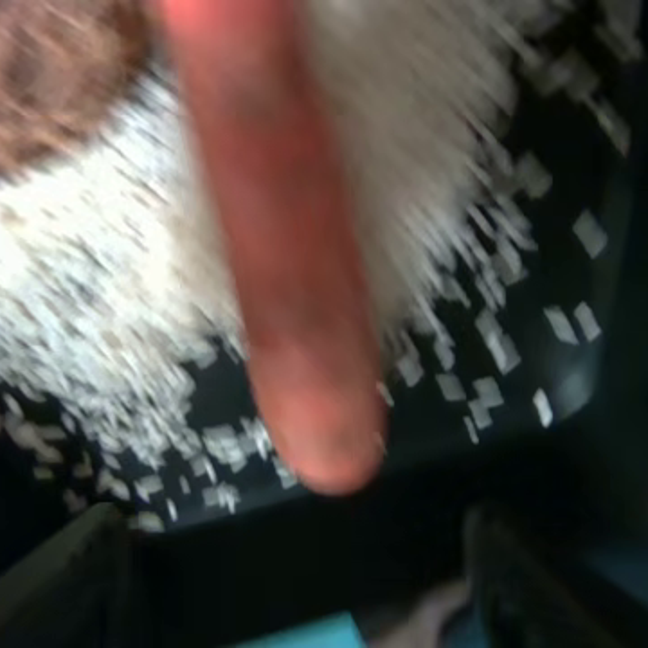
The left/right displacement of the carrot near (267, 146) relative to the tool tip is 0.4 cm to the left.
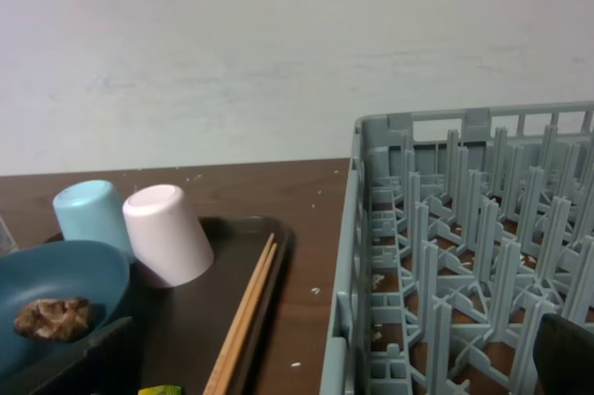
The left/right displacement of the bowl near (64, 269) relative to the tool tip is 27.2 cm to the left.
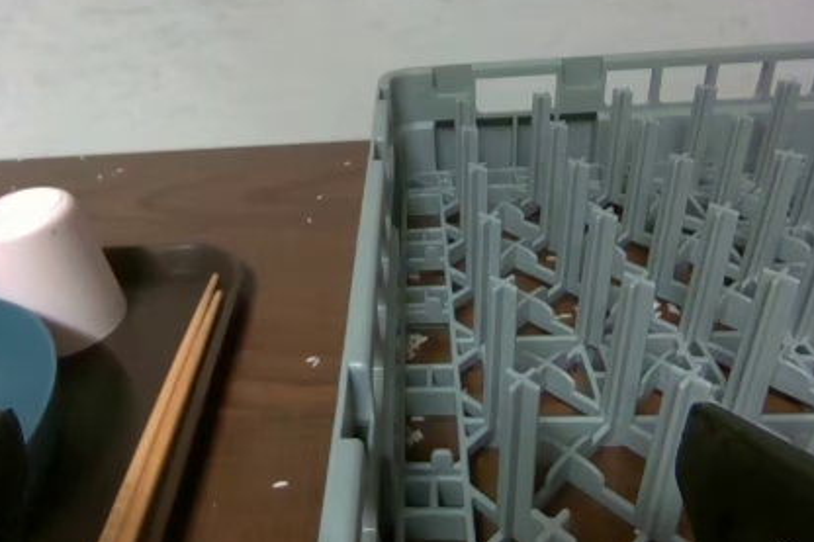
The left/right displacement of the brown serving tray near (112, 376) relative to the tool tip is 13.9 cm to the left.
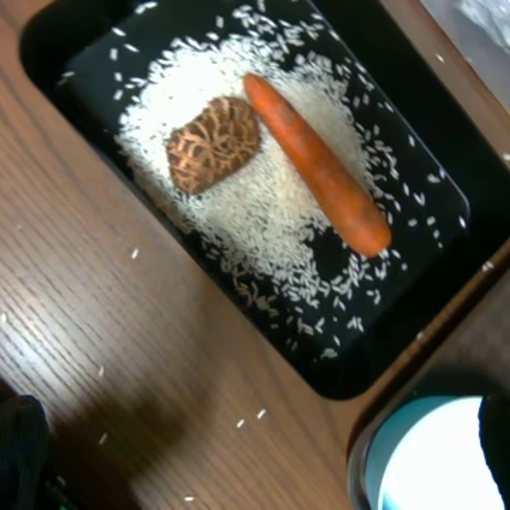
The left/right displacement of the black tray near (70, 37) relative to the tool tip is 11.0 cm to the left.
